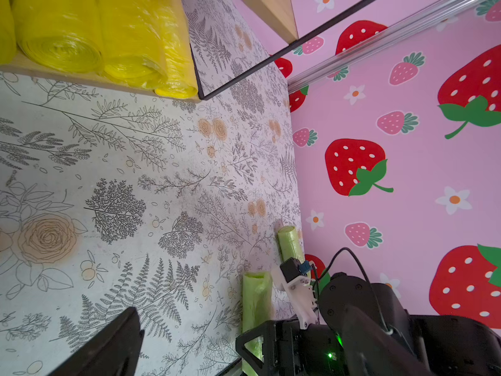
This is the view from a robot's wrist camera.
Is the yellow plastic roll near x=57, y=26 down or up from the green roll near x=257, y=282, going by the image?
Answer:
up
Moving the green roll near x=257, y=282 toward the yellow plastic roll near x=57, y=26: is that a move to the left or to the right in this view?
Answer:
left
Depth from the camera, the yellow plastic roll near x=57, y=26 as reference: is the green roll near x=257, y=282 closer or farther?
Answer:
farther
